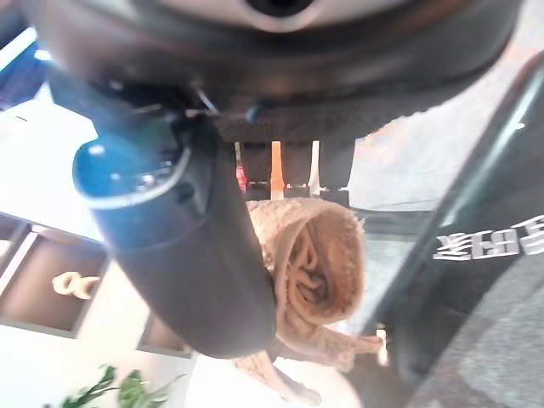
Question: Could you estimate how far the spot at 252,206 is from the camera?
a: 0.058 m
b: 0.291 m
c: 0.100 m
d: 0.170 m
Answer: c

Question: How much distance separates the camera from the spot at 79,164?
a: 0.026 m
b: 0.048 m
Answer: b

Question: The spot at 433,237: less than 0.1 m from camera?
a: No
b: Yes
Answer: a

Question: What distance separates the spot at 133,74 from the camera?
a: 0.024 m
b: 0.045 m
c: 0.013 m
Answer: b

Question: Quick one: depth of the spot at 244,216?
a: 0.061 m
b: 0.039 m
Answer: a

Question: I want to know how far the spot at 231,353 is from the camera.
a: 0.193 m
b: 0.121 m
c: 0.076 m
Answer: c

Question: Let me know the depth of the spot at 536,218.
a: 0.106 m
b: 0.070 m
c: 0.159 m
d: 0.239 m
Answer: c

